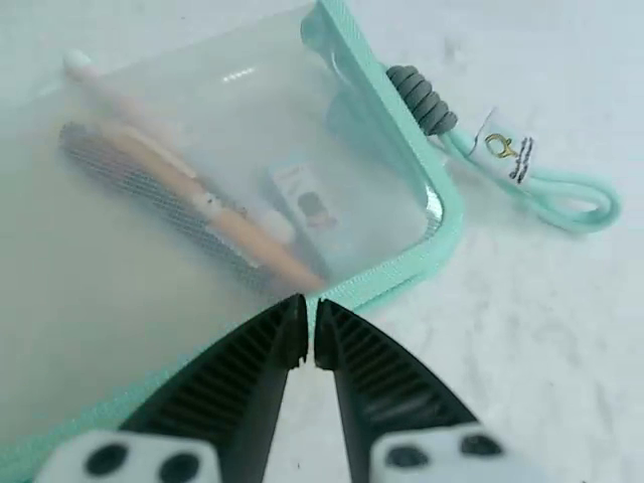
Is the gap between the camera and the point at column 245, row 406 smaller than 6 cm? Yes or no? no
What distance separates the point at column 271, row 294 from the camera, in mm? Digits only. 180
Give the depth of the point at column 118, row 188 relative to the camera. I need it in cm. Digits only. 19.2
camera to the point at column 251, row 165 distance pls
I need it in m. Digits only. 0.206
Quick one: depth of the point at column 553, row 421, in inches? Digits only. 6.8
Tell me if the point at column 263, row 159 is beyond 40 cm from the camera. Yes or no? no
